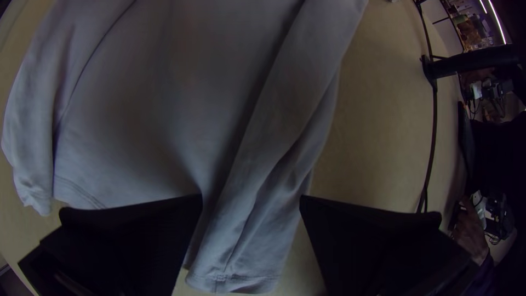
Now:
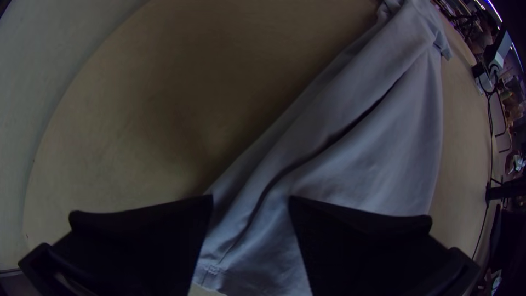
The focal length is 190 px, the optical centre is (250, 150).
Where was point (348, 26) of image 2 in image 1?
out of view
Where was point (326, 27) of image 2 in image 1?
out of view
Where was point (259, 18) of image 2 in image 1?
out of view
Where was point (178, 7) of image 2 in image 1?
out of view
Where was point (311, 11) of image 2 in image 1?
out of view
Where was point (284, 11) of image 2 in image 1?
out of view
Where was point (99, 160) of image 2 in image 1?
out of view
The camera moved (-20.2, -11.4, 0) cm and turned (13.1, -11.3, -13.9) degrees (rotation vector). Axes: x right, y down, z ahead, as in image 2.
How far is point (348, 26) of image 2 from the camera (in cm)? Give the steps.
Match in image 1: out of view, so can't triangulate
Estimated depth ≈ 18.0 cm
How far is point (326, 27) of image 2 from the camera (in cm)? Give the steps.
Match in image 1: out of view, so can't triangulate
Estimated depth ≈ 17.7 cm
